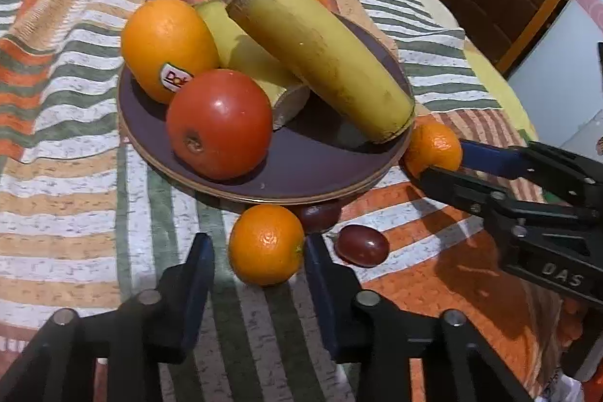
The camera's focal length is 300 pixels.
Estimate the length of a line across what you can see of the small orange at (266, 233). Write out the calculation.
Real span ≈ 3.3 cm
Edge pixels: (263, 286), (268, 204)
Apparent span = √((268 - 263)² + (286 - 204)²) = 82 px
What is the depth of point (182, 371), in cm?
9.9
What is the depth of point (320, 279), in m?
0.089
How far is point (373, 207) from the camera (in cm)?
15.3
